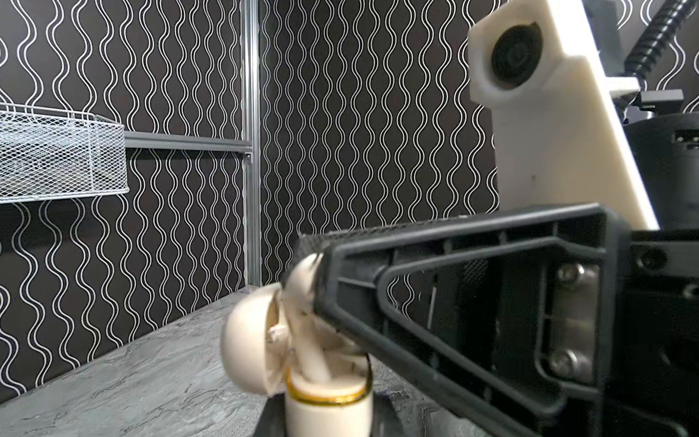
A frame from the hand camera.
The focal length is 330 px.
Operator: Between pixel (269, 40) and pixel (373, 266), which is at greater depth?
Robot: The more distant is pixel (269, 40).
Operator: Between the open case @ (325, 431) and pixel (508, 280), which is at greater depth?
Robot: The more distant is pixel (508, 280).
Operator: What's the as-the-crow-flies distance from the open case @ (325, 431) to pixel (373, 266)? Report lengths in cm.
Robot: About 4 centimeters apart.
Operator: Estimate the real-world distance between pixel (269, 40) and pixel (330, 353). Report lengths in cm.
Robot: It comes to 100 centimeters.
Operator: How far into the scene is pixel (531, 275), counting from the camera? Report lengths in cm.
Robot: Depth: 10 centimeters.
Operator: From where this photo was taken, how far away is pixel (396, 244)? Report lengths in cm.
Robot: 8 centimeters or so.
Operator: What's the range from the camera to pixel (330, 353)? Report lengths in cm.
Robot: Looks like 8 centimeters.
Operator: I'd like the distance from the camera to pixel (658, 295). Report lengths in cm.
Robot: Roughly 9 centimeters.
